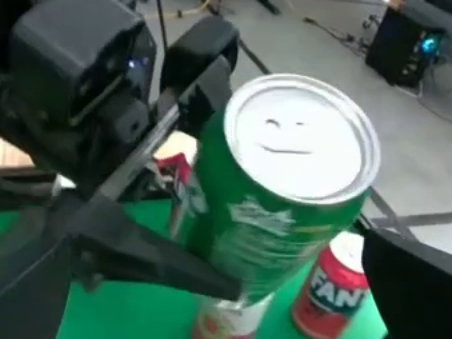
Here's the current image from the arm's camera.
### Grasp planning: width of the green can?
Around 3.3 inches, I'd say.

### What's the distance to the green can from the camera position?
I'd say 5.7 inches.

